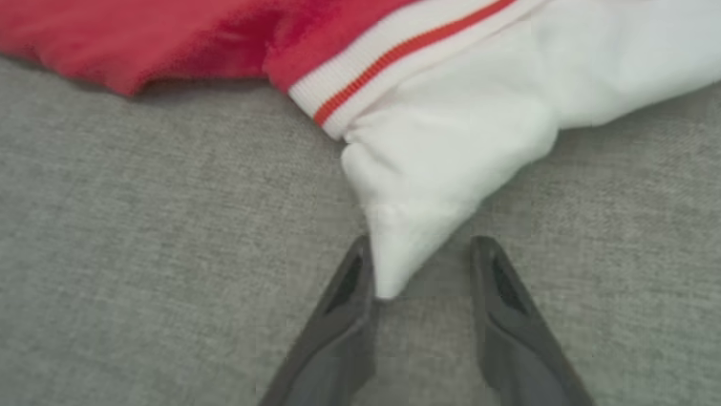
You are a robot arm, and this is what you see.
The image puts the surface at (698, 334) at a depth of 8.2 cm.
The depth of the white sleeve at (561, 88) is 9.2 cm.
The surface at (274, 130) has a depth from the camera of 12.4 cm.
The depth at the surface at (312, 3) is 11.4 cm.
